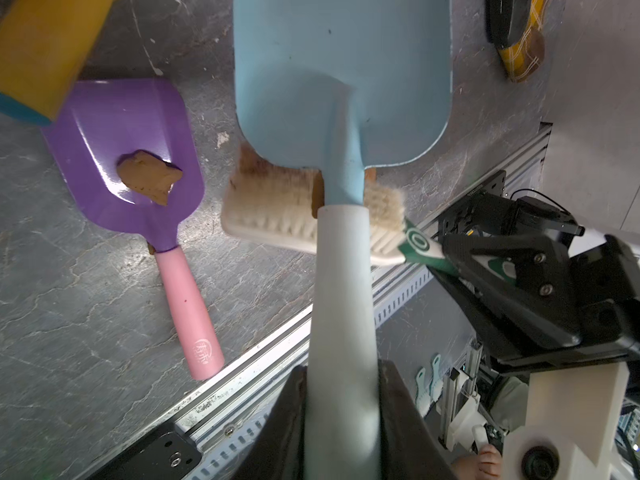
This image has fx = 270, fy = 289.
[request] Is the point at (616, 365) set back farther from the camera than the point at (31, 208)? Write 1 for yes and 0 for no.
[reply] 0
[request] Distance from the point at (108, 258) to the point at (616, 365) (m)?
[reply] 0.304
[request] For this image, determine the depth of the point at (25, 444). [m]
[reply] 0.214
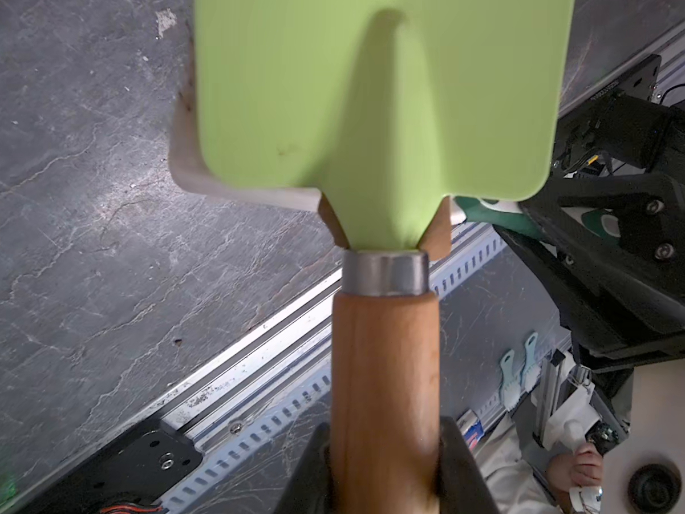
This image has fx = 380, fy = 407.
[request] Is the point at (620, 189) set back farther from the camera than the point at (398, 363)? Write 1 for yes and 0 for no.
[reply] 1
[request] Distance from the point at (596, 37) to the point at (52, 243) (m)?
[reply] 0.451
[request] For this image, determine the depth of the point at (516, 17). [m]
[reply] 0.069
